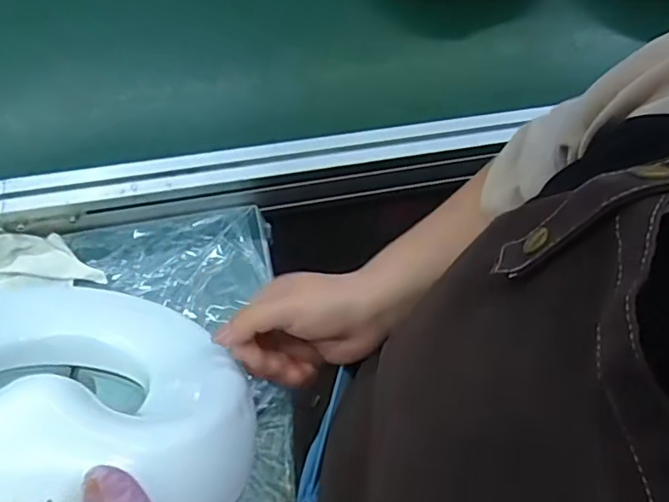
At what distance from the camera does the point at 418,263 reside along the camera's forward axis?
41.3cm

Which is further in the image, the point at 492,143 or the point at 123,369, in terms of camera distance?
the point at 492,143

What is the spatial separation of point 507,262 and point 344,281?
0.519 feet

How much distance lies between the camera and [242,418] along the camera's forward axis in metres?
0.356

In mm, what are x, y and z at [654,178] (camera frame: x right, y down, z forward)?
(128, -29, 230)

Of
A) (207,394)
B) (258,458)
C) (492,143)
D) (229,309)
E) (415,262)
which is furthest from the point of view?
(492,143)

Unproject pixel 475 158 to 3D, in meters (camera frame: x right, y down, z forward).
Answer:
(0.157, -0.104, 0.640)

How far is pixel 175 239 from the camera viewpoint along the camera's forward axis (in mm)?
586

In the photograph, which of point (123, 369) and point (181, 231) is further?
point (181, 231)

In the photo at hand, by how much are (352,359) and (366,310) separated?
2.16 inches

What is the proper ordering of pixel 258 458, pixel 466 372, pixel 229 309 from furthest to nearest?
pixel 229 309
pixel 258 458
pixel 466 372

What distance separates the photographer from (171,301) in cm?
55.7

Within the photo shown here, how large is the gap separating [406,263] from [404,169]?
23.4 cm

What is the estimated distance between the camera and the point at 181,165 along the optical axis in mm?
580

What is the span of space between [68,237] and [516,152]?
431 mm

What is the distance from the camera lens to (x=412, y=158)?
611mm

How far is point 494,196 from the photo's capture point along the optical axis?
16.66 inches

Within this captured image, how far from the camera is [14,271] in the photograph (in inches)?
21.26

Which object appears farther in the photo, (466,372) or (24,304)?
(24,304)

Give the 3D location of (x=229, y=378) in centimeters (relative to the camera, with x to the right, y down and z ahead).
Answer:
(-7.0, 8.5, 39.8)

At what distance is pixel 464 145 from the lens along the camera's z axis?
0.617 m

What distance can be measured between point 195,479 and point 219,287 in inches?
11.00

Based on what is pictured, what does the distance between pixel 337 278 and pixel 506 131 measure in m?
0.308
